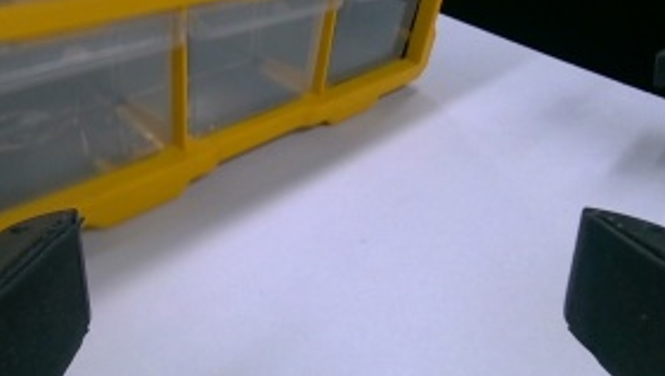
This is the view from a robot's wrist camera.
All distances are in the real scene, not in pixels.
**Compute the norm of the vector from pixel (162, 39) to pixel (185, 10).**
The distance of pixel (162, 39) from pixel (185, 10) is about 1.9 centimetres.

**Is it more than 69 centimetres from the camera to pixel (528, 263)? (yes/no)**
no

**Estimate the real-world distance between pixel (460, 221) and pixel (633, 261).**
A straight line from pixel (460, 221) to pixel (633, 261) would be 24.4 centimetres long.

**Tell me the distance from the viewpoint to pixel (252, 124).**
Pixel (252, 124) lies at roughly 32.6 centimetres from the camera.

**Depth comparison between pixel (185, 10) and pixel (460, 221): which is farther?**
Comparing pixel (460, 221) and pixel (185, 10), the more distant object is pixel (460, 221).

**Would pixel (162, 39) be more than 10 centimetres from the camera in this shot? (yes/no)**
yes

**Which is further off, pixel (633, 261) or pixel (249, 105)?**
Between pixel (633, 261) and pixel (249, 105), the one lying at greater depth is pixel (249, 105).

